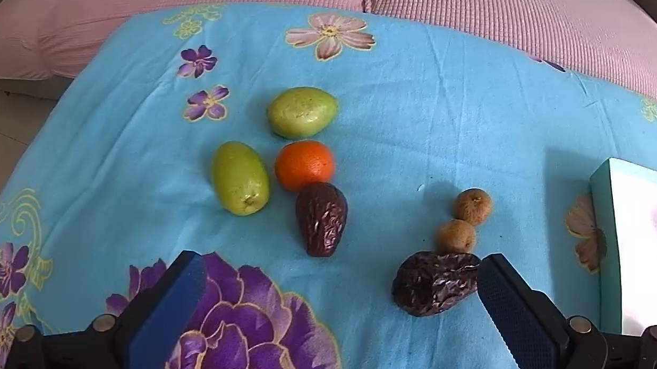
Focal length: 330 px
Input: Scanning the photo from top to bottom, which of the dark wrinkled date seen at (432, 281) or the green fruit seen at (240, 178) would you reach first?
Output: The green fruit
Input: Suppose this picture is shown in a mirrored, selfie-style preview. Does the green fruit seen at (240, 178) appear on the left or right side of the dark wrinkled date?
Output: Right
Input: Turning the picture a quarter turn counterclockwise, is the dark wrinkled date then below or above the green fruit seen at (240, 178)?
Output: Above
